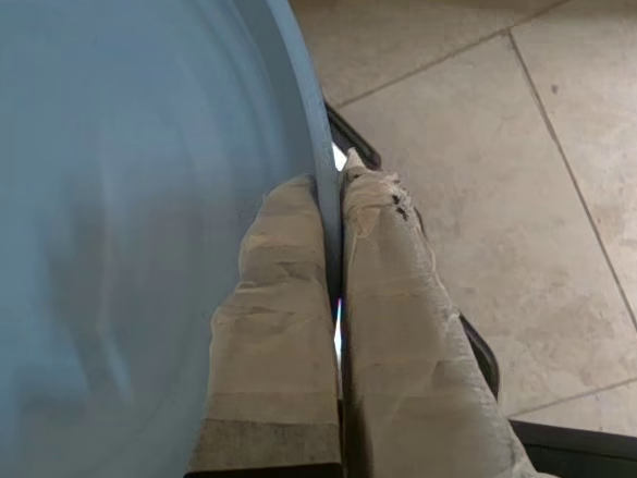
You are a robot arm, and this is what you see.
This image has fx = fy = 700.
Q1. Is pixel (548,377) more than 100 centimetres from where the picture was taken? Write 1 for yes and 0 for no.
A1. 0

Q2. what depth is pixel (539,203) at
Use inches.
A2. about 25.6 inches

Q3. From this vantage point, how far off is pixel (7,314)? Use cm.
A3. about 17.8 centimetres

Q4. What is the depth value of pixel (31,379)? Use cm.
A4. about 17.7 centimetres

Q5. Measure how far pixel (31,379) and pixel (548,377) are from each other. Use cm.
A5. about 56.2 centimetres

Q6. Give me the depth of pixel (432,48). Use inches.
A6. about 26.5 inches

